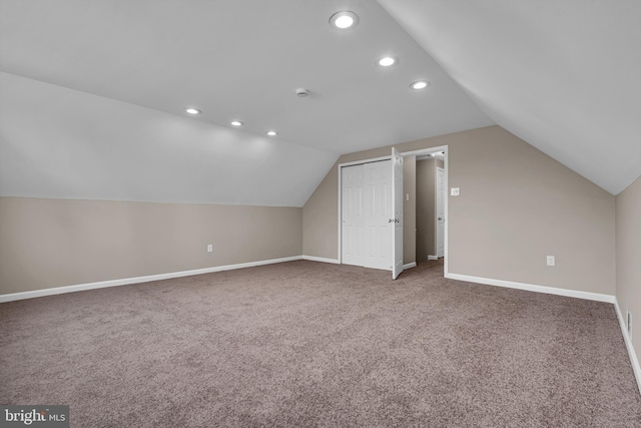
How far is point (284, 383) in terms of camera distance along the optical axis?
1.69 metres

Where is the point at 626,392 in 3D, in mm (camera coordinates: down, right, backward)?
(1007, 1728, -1605)

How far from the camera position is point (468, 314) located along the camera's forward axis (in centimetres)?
285

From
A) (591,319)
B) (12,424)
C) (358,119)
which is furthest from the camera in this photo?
(358,119)

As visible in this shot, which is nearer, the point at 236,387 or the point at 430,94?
the point at 236,387

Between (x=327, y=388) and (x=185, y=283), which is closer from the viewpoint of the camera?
(x=327, y=388)

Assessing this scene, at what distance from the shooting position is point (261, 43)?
208 cm

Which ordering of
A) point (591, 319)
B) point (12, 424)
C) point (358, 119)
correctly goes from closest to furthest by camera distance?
point (12, 424) < point (591, 319) < point (358, 119)

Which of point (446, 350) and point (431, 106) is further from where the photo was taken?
point (431, 106)

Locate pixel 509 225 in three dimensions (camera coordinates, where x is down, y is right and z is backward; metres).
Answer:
(0.15, 2.58, -3.89)

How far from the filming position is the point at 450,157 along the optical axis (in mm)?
4457

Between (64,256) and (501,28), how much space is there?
4.97m

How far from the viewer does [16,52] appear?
2182mm

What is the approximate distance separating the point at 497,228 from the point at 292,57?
3.51m

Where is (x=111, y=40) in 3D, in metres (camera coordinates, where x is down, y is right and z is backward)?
(-1.24, -1.50, -2.04)

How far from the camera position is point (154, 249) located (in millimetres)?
4465

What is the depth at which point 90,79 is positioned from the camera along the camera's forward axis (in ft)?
8.64

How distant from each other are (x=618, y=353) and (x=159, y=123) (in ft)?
16.3

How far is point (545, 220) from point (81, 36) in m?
5.01

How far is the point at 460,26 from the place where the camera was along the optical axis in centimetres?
140

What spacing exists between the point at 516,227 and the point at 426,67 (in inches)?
104

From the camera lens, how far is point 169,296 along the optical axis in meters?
3.58

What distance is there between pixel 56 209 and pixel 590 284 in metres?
6.66
